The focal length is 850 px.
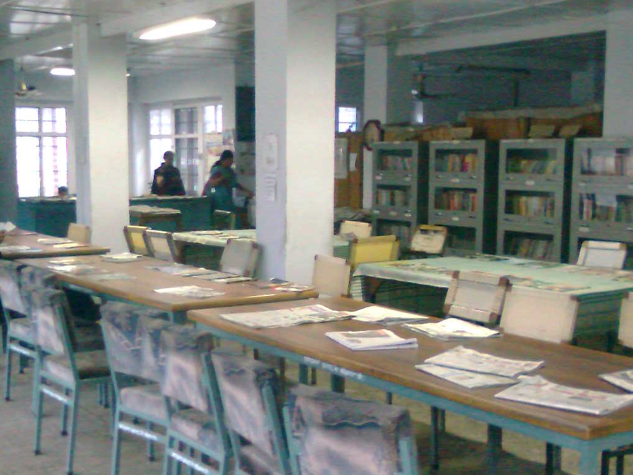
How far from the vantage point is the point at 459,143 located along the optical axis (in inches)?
392

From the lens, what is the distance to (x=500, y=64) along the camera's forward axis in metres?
13.7

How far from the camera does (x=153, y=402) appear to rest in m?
3.57

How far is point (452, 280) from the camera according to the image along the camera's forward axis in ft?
15.6

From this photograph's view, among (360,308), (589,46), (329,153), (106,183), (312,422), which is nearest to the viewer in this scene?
(312,422)

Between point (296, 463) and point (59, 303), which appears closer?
point (296, 463)

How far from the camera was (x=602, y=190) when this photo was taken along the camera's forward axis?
8.47 meters

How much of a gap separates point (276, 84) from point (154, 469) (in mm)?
3722

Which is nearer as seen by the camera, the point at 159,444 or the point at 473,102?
the point at 159,444

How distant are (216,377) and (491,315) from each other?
1.98m

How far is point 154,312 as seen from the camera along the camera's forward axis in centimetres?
373

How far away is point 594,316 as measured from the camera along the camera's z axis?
17.4ft

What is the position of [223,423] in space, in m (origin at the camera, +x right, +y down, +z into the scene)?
(-0.34, 0.67, 3.05)

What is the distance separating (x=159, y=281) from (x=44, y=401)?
1056 mm

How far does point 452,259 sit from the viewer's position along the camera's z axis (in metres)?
6.81

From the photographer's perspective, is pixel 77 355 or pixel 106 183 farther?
pixel 106 183

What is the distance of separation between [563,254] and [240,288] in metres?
4.95

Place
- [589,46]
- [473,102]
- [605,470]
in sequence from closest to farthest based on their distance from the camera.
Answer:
[605,470] < [589,46] < [473,102]

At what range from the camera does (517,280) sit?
5704 mm

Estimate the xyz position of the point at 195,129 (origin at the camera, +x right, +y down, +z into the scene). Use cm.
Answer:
(-238, -211, 1673)

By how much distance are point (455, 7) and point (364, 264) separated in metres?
3.48

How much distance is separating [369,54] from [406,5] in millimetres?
3228

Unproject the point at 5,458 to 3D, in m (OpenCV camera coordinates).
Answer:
(-1.61, 1.14, 4.34)
